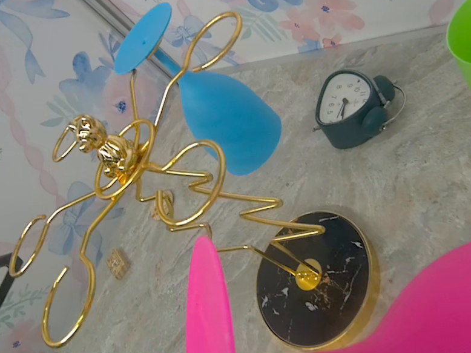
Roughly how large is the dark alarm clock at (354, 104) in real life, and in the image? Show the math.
Real size ≈ 10.1 cm
Edge pixels: (325, 134), (383, 76)
Size in pixels = sqrt((383 - 325)^2 + (134 - 76)^2) = 82 px
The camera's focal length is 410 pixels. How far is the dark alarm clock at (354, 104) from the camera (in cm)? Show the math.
Distance from the camera = focal length * real size / size in pixels = 410 * 10.1 / 82 = 50.5 cm
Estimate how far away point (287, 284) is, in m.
0.492
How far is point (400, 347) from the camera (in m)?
0.126
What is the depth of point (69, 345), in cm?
76.0
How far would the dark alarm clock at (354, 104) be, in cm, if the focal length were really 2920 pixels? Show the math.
Distance from the camera = focal length * real size / size in pixels = 2920 * 10.1 / 82 = 359.7 cm
